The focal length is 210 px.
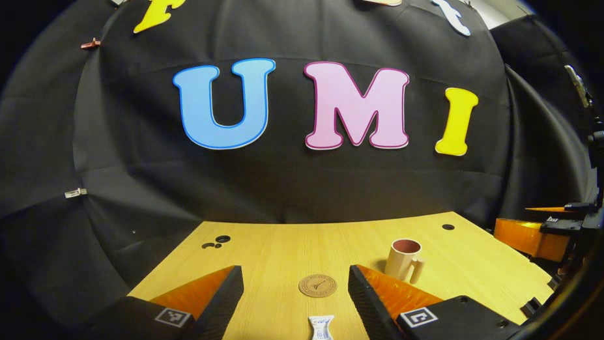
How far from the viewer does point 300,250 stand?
56.4 centimetres

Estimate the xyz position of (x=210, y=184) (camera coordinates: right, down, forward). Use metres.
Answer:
(-0.313, 0.053, 0.666)

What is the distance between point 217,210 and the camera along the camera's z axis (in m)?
0.706

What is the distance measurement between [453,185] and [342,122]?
0.571m

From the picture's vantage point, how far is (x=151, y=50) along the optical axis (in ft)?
1.631

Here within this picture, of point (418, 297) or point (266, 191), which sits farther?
point (266, 191)

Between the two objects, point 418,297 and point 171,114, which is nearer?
point 418,297

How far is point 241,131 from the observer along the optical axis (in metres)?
0.598

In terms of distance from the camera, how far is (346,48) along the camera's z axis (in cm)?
56.0

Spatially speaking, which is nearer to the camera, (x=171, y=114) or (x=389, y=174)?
(x=171, y=114)

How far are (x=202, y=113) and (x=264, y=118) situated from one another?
19.6 centimetres

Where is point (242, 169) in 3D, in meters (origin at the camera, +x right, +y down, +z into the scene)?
(-0.191, -0.004, 0.654)

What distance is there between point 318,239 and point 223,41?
80.3cm

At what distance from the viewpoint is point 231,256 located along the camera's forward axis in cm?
51.4

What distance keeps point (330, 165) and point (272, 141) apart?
20.0 cm

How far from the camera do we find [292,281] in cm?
42.0

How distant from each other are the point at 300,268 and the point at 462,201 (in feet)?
2.582

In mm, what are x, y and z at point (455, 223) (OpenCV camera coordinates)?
(617, 234, 647)

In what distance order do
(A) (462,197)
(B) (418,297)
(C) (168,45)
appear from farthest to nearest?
(A) (462,197) > (C) (168,45) > (B) (418,297)

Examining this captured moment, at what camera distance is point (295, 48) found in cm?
55.4

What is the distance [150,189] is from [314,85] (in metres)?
0.692

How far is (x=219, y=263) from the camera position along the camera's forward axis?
475 mm

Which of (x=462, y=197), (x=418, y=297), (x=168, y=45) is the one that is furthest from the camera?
(x=462, y=197)
